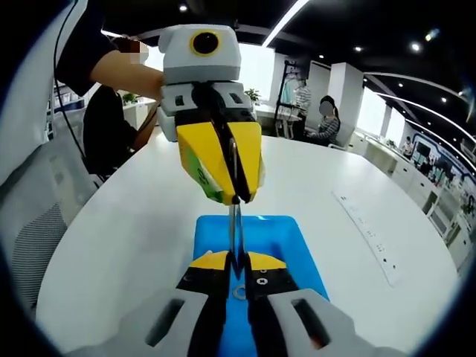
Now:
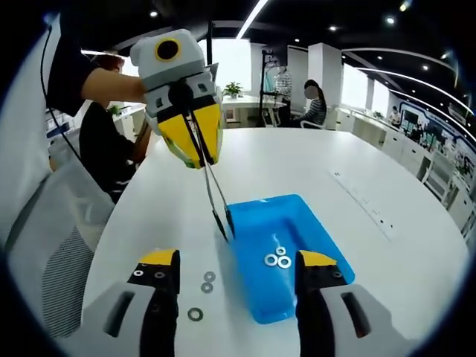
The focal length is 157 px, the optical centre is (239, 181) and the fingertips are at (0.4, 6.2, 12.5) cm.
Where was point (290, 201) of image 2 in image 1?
[283, 223]
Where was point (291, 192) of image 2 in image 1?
[286, 213]
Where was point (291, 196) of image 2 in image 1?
[285, 218]
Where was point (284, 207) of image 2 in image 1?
[275, 229]
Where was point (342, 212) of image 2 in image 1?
[342, 243]
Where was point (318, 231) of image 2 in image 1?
[305, 259]
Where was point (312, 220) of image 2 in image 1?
[301, 247]
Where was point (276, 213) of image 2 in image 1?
[263, 234]
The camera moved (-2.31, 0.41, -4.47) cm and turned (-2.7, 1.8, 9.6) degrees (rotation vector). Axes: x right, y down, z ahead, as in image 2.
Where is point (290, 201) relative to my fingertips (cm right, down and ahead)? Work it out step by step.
In image 1: (283, 223)
Lens distortion: small
With the camera's turn undone = (283, 223) rotated by (2.7, -1.8, -9.6) degrees = (283, 208)
Parallax in x = 283 − 290 = -7 px, too small to triangulate
Depth by eye ≈ 24.7 cm
Right of the camera ≈ 8.4 cm
Down from the camera ≈ 3.2 cm
From the fingertips = (right, down, depth) − fingertips = (8.4, 3.2, 24.7) − (0.4, 6.2, 12.5) = (8.0, -3.0, 12.2) cm
Is that point where the fingertips would close? no
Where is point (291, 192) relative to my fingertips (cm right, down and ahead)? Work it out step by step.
In image 1: (286, 213)
Lens distortion: small
With the camera's turn undone = (286, 213) rotated by (2.7, -1.8, -9.6) degrees = (284, 197)
Parallax in x = 284 − 291 = -7 px, too small to triangulate
Depth by eye ≈ 33.8 cm
Right of the camera ≈ 11.6 cm
Down from the camera ≈ 2.4 cm
From the fingertips = (right, down, depth) − fingertips = (11.6, 2.4, 33.8) − (0.4, 6.2, 12.5) = (11.2, -3.8, 21.3) cm
Is that point where the fingertips would close? no
